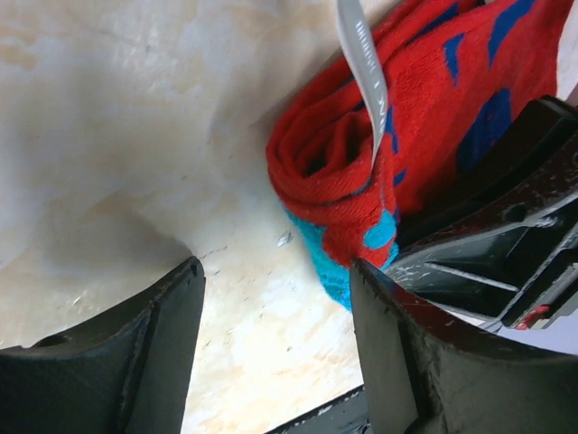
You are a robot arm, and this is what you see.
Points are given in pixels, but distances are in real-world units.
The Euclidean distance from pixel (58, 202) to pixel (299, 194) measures 0.077 meters.
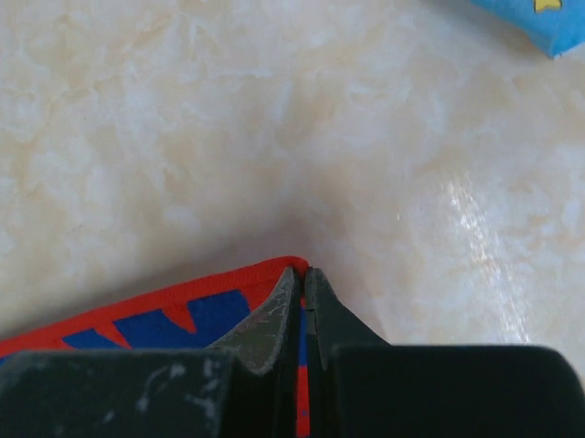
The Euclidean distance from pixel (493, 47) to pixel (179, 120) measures 0.172 meters.
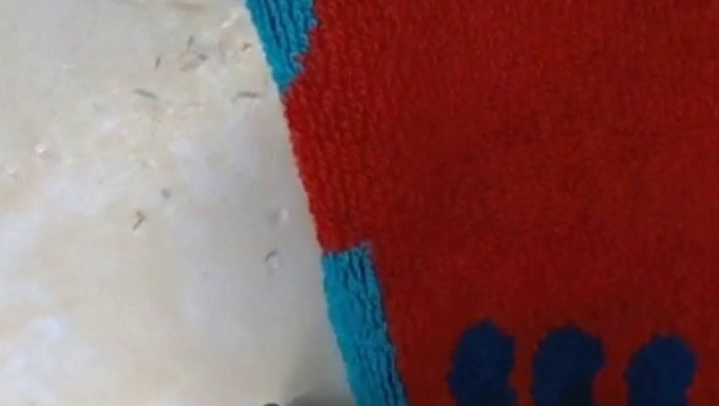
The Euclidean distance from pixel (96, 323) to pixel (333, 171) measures 0.055 meters.
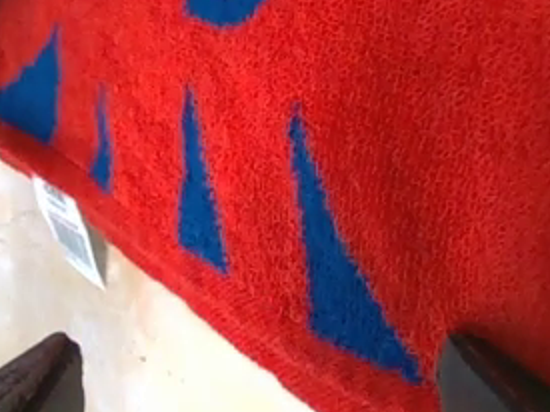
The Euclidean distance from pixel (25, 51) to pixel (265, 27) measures 0.112 meters.
